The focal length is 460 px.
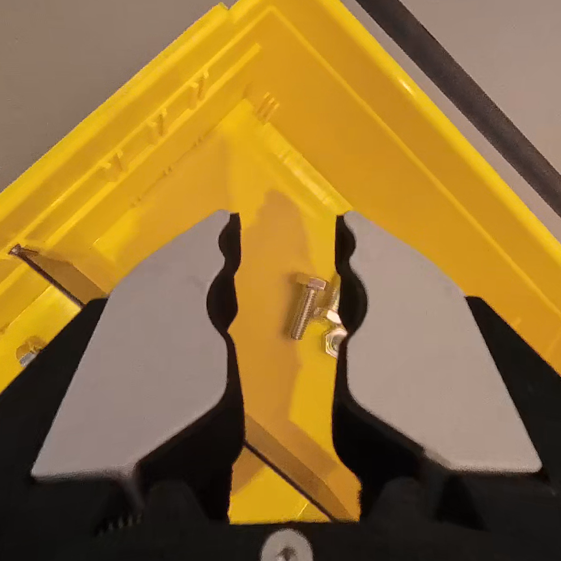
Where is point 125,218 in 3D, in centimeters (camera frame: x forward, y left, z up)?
(24.1, 8.1, 3.5)

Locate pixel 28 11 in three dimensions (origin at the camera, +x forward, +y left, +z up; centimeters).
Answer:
(22.8, 13.0, 14.1)

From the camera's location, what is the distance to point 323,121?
0.719 feet

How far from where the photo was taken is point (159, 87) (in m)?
0.155

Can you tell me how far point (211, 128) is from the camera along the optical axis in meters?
0.248

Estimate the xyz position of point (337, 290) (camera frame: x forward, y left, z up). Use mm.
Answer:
(262, -34, -4)

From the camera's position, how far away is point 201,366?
81 mm

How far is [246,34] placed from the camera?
7.09 inches

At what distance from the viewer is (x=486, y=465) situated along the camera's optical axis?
66mm

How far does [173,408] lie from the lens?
2.93 inches

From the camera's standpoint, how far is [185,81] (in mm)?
169

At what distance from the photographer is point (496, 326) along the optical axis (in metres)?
0.088
